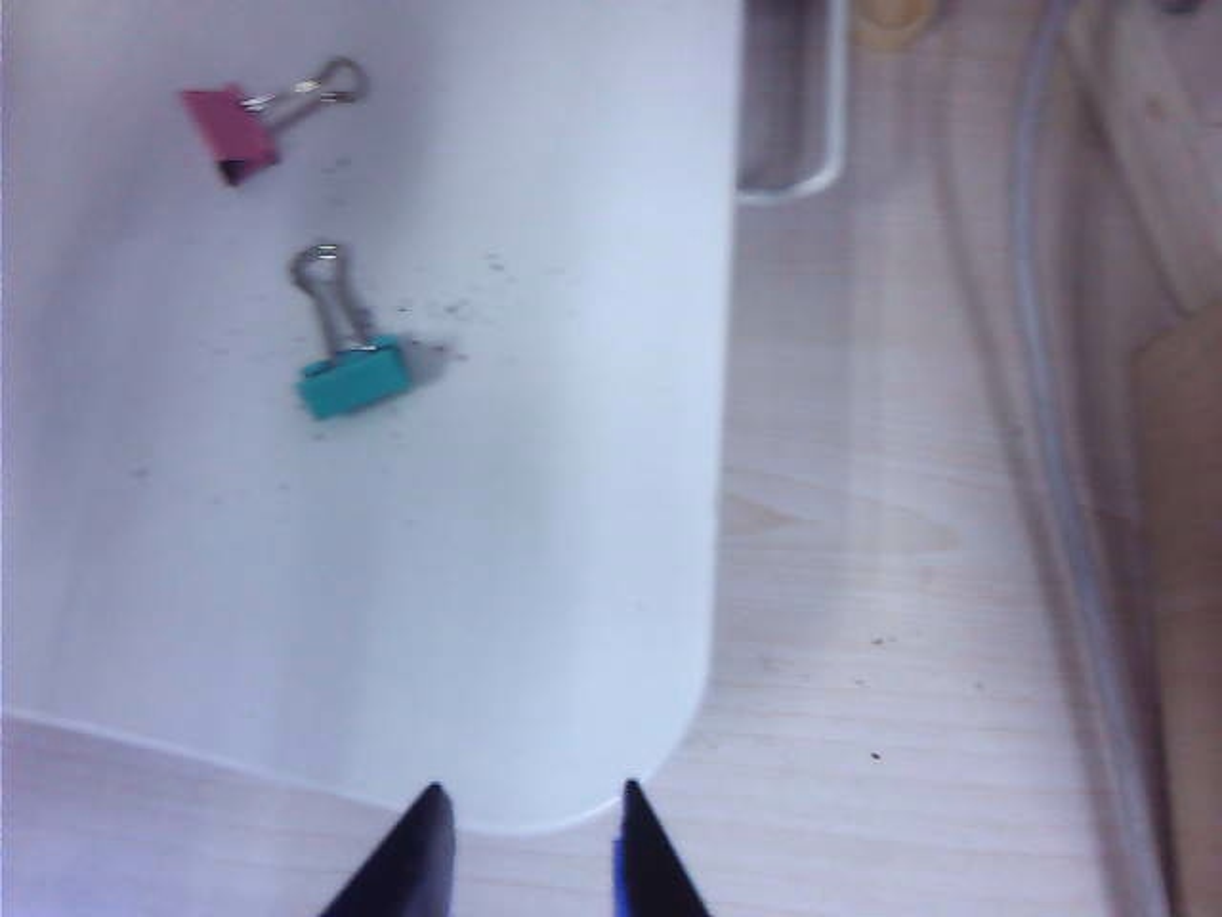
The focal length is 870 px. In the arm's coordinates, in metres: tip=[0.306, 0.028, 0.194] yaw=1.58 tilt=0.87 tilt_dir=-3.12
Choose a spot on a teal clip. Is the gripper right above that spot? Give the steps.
Teal clip: at (363, 371)
Where the gripper would land: (597, 765)
Error right in the picture ≈ -0.060 m
Error up in the picture ≈ 0.093 m
Picture right, in the arm's axes = (cos(yaw), sin(yaw)) = (cos(1.58), sin(1.58)) = (-0.009, 1.000)
Picture up, in the arm's axes = (-sin(yaw), cos(yaw)) = (-1.000, -0.009)
Move = error right · picture right + error up · picture up = -0.060 · (-0.009, 1.000) + 0.093 · (-1.000, -0.009) = (-0.092, -0.061) m
New position = tip + move = (0.306, 0.028) + (-0.092, -0.061) = (0.214, -0.033) m
Distance to move = √((-0.092)² + (-0.061)²) = 0.110 m
Lined up (within 0.02 m)? 0.110 ≥ 0.02, so no
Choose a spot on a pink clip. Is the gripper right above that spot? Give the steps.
Pink clip: at (239, 138)
Where the gripper would land: (597, 765)
Error right in the picture ≈ -0.102 m
Error up in the picture ≈ 0.161 m
Picture right, in the arm's axes = (cos(yaw), sin(yaw)) = (cos(1.58), sin(1.58)) = (-0.009, 1.000)
Picture up, in the arm's axes = (-sin(yaw), cos(yaw)) = (-1.000, -0.009)
Move = error right · picture right + error up · picture up = -0.102 · (-0.009, 1.000) + 0.161 · (-1.000, -0.009) = (-0.160, -0.103) m
New position = tip + move = (0.306, 0.028) + (-0.160, -0.103) = (0.146, -0.075) m
Distance to move = √((-0.160)² + (-0.103)²) = 0.190 m
Lined up (within 0.02 m)? 0.190 ≥ 0.02, so no
